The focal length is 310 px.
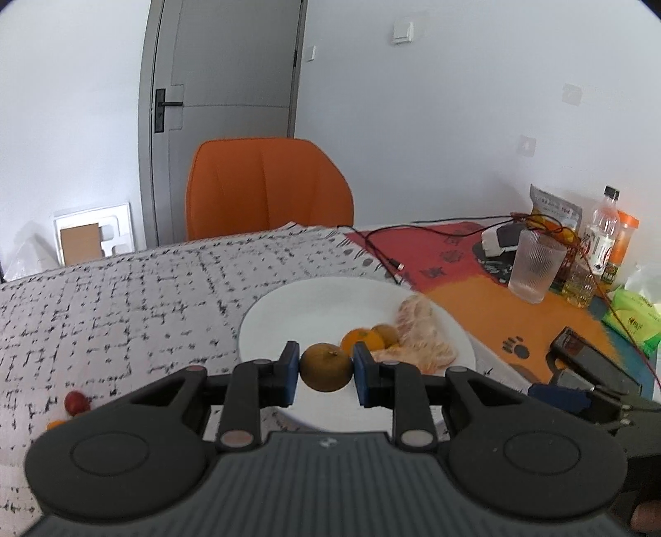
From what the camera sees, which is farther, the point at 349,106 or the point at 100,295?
the point at 349,106

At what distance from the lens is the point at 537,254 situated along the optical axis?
399 mm

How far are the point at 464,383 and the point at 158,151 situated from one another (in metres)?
1.692

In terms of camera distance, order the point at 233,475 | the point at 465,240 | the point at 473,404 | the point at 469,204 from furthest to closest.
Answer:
the point at 469,204
the point at 465,240
the point at 473,404
the point at 233,475

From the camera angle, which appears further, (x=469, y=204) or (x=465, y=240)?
(x=469, y=204)

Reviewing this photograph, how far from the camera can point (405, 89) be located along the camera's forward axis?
0.937 meters

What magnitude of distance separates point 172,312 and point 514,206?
0.822 meters

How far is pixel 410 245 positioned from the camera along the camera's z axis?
58.5 centimetres

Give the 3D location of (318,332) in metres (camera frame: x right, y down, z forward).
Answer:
(-0.010, 0.056, 0.303)

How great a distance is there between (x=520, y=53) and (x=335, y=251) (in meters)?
0.764

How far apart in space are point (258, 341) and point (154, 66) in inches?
63.46

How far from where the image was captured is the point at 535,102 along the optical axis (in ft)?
1.862

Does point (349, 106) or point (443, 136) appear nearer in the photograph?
point (443, 136)

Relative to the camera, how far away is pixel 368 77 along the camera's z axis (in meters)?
1.074

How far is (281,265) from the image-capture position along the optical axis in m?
0.433

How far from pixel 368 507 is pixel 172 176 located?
1722 mm

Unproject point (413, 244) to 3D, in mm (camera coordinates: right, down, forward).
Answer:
(169, -63, 593)

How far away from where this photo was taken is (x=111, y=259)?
1.331ft

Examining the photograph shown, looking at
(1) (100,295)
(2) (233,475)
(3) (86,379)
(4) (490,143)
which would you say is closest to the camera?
(2) (233,475)

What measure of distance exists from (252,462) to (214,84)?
1.742m

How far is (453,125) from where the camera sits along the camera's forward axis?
0.815 meters

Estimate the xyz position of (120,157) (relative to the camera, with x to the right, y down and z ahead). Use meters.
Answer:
(-1.071, -0.610, 1.229)

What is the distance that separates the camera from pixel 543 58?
0.492 m
